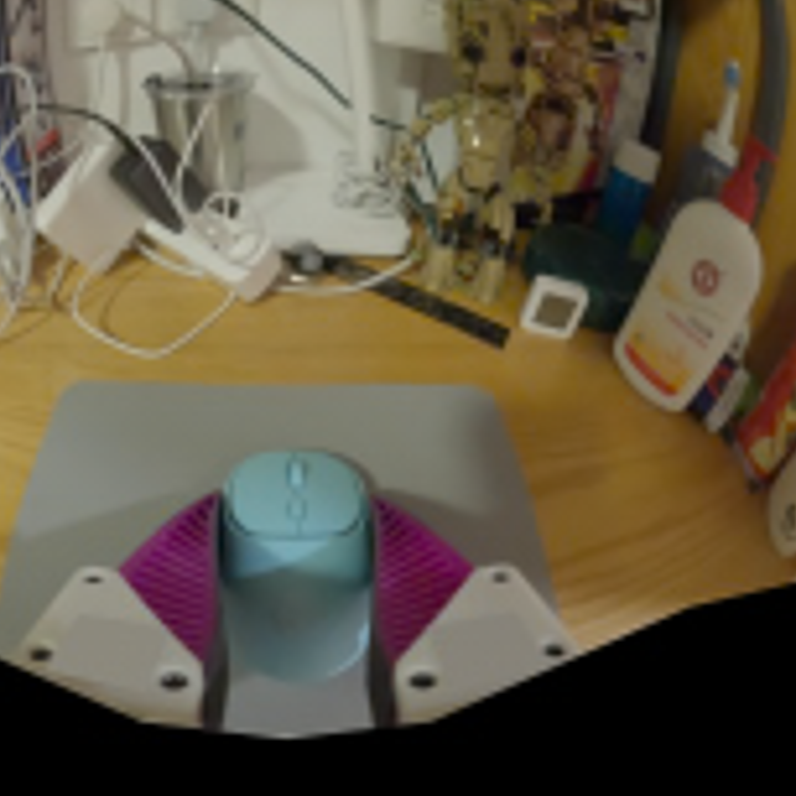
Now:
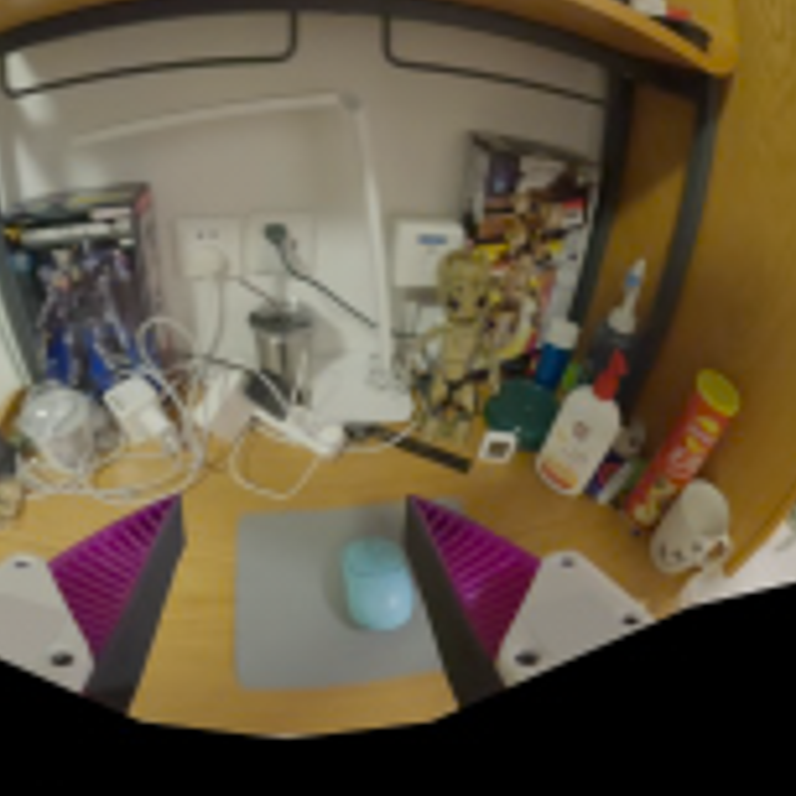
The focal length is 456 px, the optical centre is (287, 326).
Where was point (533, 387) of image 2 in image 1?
[596, 238]
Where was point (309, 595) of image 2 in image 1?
hidden
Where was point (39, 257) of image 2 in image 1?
out of view
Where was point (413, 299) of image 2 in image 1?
[409, 85]
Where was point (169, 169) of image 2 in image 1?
out of view
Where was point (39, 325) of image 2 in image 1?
out of view
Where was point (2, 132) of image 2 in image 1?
out of view
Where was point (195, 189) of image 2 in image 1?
out of view
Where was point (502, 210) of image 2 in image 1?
out of view
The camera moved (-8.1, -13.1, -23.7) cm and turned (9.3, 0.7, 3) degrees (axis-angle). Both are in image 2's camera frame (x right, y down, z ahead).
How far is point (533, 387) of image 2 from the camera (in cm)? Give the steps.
Match in image 1: (596, 238)
Lens distortion: too large to triangulate
Estimated depth: about 59.7 cm
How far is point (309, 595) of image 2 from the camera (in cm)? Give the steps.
Match in image 1: hidden, so can't triangulate
Estimated depth: about 39.7 cm
